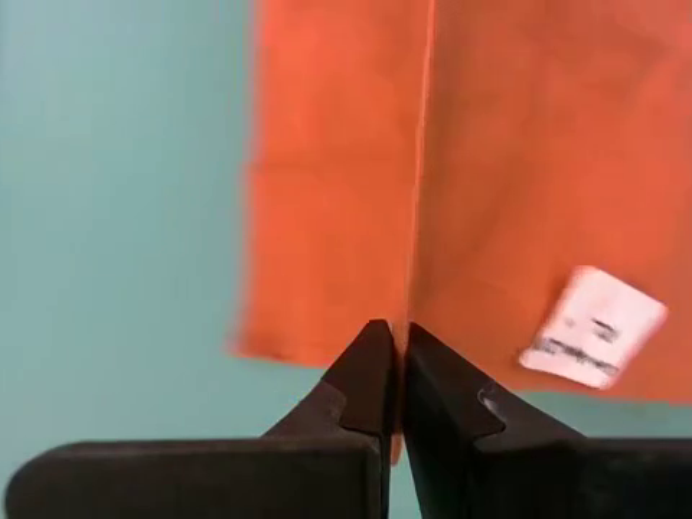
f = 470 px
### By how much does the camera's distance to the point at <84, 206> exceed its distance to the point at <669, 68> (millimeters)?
126

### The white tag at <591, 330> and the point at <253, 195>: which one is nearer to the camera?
white tag at <591, 330>

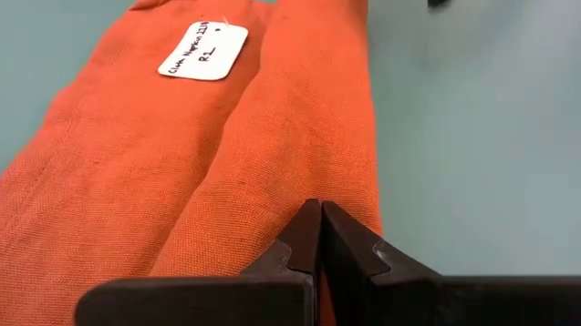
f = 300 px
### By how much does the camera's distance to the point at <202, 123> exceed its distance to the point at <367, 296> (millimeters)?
81

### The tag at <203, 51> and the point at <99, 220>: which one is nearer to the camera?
point at <99, 220>

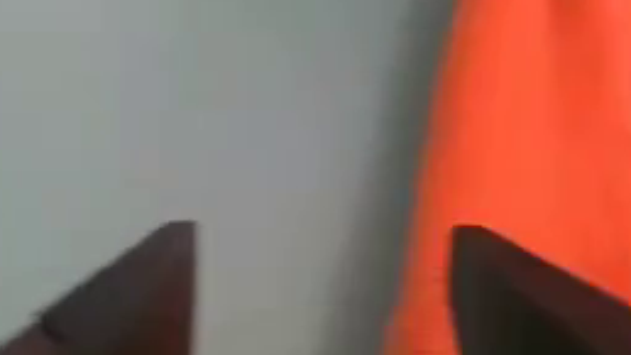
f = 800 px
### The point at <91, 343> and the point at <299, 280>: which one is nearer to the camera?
point at <91, 343>

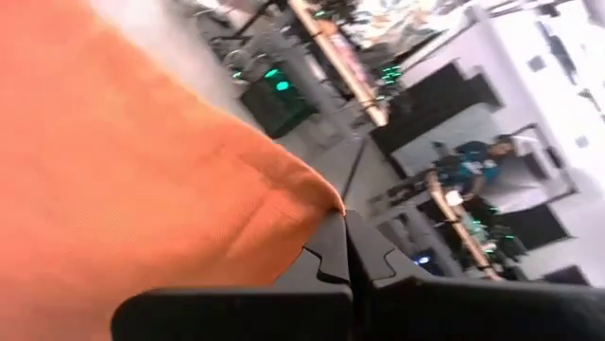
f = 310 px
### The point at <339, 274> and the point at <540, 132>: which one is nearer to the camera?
point at <339, 274>

